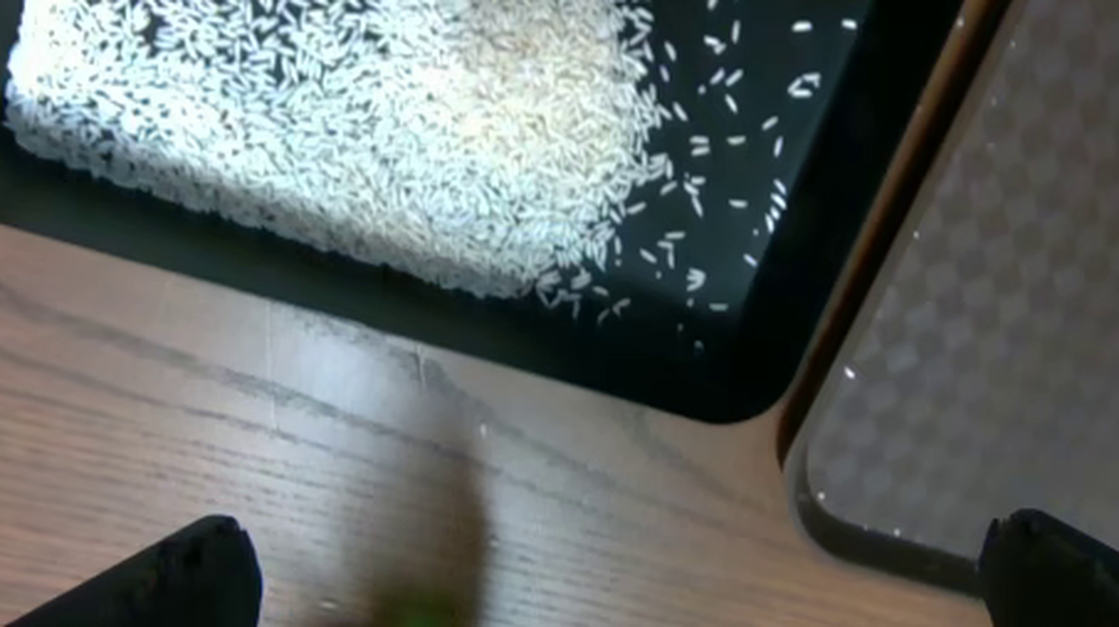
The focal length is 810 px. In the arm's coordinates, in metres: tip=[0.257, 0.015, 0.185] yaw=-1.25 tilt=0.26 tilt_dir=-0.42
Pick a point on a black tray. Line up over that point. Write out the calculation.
Black tray: at (636, 359)
Where the gripper would land: (515, 226)
Offset right in the image ≈ 0.044 m
Offset up in the image ≈ -0.052 m
Image right, in the arm's axes = (cos(yaw), sin(yaw)) = (cos(-1.25), sin(-1.25)) = (0.315, -0.949)
Image up, in the arm's axes = (-sin(yaw), cos(yaw)) = (0.949, 0.315)
Move = offset right * image right + offset up * image up = 0.044 * (0.315, -0.949) + (-0.052) * (0.949, 0.315) = (-0.035, -0.058) m
Goal = tip + move = (0.257, 0.015) + (-0.035, -0.058) = (0.222, -0.043) m
Length of the move = sqrt((-0.035)^2 + (-0.058)^2) = 0.068 m
Lined up before the move (within 0.02 m)? 0.068 >= 0.02, so no
